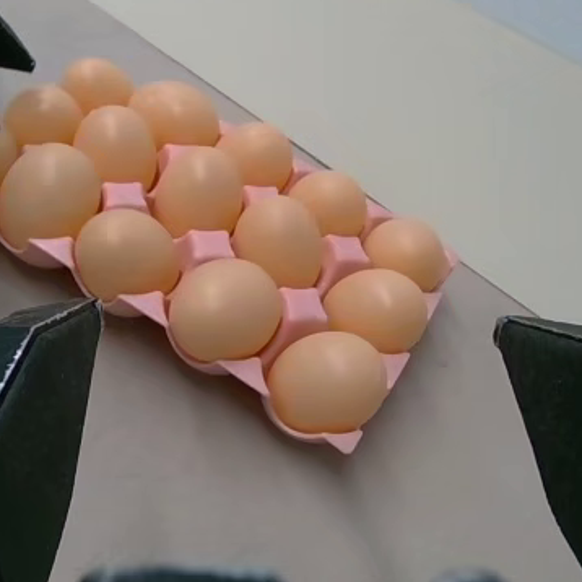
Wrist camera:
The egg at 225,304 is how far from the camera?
Approximately 234 millimetres.
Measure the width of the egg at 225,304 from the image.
Close to 41 millimetres.
